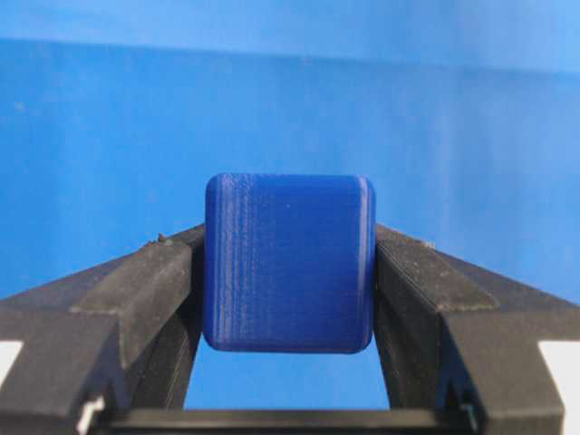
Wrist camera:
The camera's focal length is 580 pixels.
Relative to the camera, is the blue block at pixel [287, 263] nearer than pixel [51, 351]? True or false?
False.
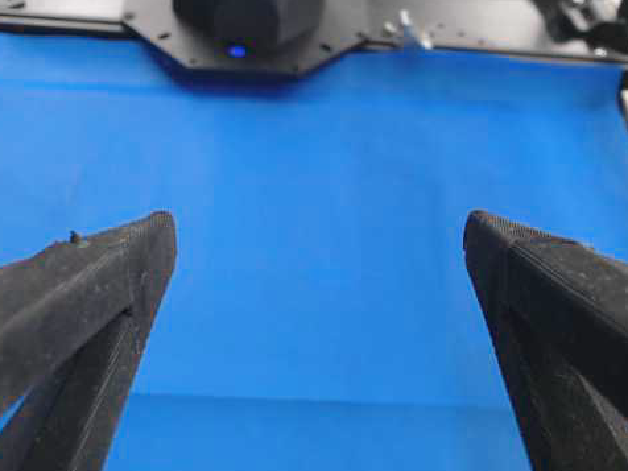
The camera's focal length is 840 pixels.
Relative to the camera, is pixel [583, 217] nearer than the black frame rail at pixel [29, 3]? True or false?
True.
